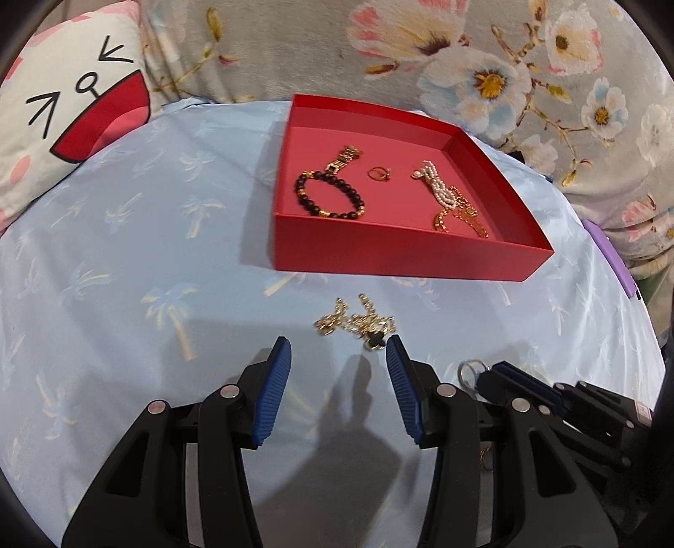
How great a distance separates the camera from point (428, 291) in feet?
0.59

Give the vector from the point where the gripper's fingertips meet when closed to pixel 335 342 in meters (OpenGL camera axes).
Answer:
(0.000, -0.004, -0.011)

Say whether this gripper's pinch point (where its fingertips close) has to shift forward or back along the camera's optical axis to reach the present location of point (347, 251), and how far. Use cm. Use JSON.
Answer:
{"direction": "forward", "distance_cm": 2.4}

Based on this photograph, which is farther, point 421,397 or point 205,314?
point 205,314

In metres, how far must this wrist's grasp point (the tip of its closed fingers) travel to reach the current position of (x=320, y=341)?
0.01

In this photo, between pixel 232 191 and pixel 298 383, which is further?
pixel 232 191

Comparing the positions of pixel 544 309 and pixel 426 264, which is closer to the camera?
pixel 426 264

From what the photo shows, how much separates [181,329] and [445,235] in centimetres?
16.5

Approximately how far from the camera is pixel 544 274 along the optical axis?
23.2 cm

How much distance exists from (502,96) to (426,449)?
1.762 feet

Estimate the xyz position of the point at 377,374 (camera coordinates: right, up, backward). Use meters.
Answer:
(0.022, -0.055, -0.133)

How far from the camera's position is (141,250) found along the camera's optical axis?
0.15m

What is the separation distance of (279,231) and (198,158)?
17.8 cm

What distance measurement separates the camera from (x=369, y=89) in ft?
1.19

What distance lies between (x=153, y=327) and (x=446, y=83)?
0.51 meters

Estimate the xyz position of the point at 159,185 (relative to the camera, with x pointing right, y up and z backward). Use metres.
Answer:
(-0.173, 0.086, -0.199)

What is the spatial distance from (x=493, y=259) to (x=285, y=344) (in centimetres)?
16.4

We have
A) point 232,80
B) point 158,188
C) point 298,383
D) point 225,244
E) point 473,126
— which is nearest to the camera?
point 298,383

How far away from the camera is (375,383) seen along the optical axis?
0.13 m

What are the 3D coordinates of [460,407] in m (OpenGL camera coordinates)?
(0.038, -0.041, -0.065)

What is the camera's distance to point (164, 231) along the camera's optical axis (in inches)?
6.53

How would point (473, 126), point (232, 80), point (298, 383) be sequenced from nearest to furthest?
point (298, 383)
point (232, 80)
point (473, 126)

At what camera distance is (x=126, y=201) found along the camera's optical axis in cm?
17.8

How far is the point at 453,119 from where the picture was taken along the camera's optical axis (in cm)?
39.0

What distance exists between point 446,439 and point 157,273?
178 mm

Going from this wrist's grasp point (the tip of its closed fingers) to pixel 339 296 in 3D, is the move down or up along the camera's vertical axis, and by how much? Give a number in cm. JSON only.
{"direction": "up", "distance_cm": 2.0}

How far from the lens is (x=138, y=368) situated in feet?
0.34
